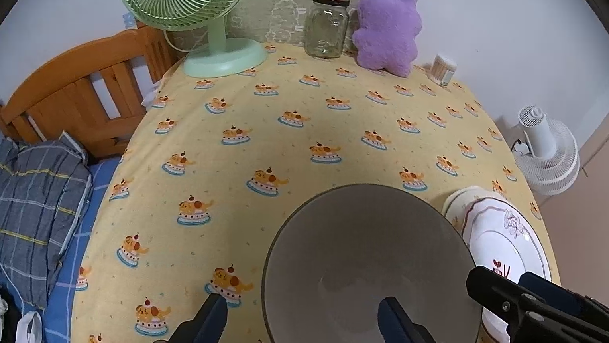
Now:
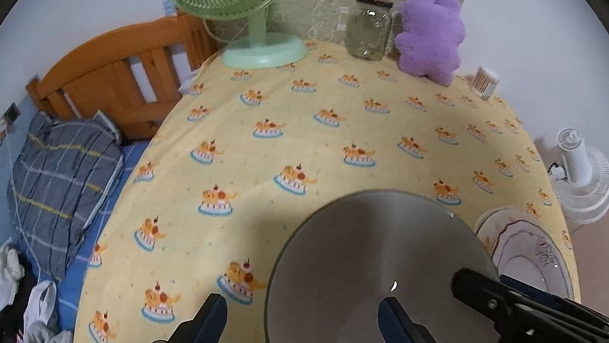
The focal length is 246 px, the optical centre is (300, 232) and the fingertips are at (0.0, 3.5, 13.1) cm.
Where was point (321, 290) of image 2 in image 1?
[306, 283]
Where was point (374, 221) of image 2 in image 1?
[351, 216]
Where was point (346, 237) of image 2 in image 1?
[322, 232]
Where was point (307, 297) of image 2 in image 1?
[294, 290]
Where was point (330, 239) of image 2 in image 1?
[309, 235]
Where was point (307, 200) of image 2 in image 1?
[281, 201]
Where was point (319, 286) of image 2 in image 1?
[304, 280]
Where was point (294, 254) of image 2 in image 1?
[281, 253]
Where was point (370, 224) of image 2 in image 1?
[348, 218]
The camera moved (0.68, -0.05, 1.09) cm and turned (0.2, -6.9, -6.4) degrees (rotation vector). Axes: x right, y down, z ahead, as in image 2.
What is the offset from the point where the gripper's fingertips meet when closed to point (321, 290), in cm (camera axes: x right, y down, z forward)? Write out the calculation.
Same point in image 1: (306, 283)
Lens distortion: small
With the camera's turn undone = (306, 283) rotated by (-0.2, 6.9, 6.4) degrees = (330, 286)
Disparity in x = 330 - 321 = 9 px, too small to triangulate
Depth: about 12.4 cm
Right of the camera = (x - centre x) * depth / focal length = (321 - 300) * 12.4 / 246 = 1.1 cm
Down from the camera = (y - centre y) * depth / focal length = (290 - 232) * 12.4 / 246 = 2.9 cm
From the fingertips = (right, down, depth) - fingertips = (1.1, 2.9, 12.4) - (0.0, 3.5, 13.1) = (1.1, -0.6, -0.7) cm
Is that point where the fingertips would close? yes
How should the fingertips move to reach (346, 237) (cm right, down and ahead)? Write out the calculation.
Same point in image 1: (322, 232)
Lens distortion: small
With the camera's turn undone = (322, 232) rotated by (-0.2, 6.9, 6.4) degrees = (352, 237)
Disparity in x = 352 - 346 = 6 px, too small to triangulate
Depth: about 13.0 cm
Right of the camera = (x - centre x) * depth / focal length = (346 - 300) * 13.0 / 246 = 2.4 cm
Down from the camera = (y - centre y) * depth / focal length = (237 - 232) * 13.0 / 246 = 0.3 cm
From the fingertips = (right, down, depth) - fingertips = (2.4, 0.3, 13.0) - (0.0, 3.5, 13.1) = (2.4, -3.2, -0.1) cm
Is that point where the fingertips would close? no
